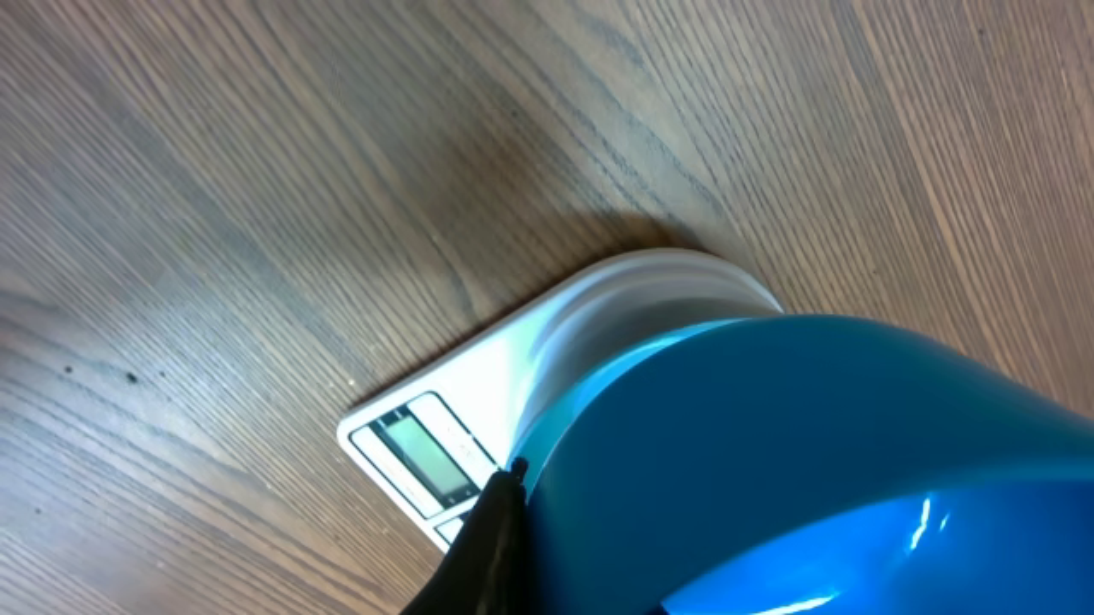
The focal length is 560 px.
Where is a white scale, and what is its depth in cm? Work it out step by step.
Position in the image: (431, 436)
Edges: (385, 490), (713, 256)
Size in pixels = sqrt((713 - 385)**2 + (490 - 256)**2) = 403 px
True size ~ 20.5 cm
Depth = focal length * true size / size in pixels = 560 * 20.5 / 403 = 28.5 cm
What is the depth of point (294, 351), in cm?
27.4
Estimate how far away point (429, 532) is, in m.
0.307
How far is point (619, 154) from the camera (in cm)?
25.7
